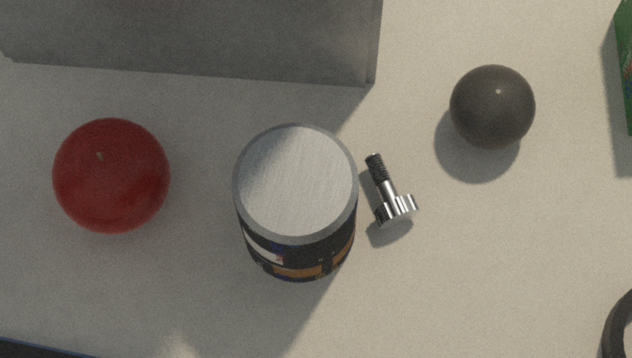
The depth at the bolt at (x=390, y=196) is 30.3 inches.
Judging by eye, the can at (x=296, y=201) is 26.6 inches from the camera.
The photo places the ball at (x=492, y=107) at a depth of 29.5 inches.
